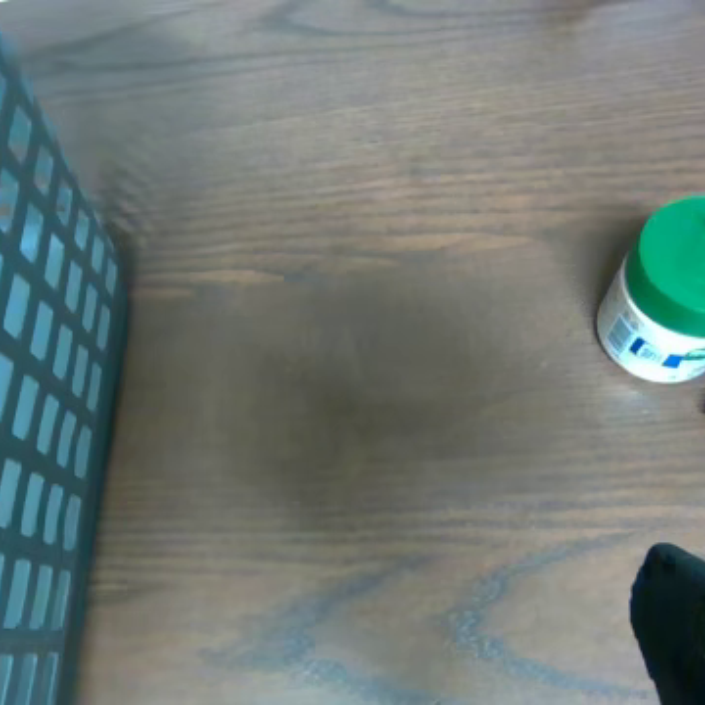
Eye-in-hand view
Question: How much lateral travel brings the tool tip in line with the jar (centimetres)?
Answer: 17.2 cm right, more or less.

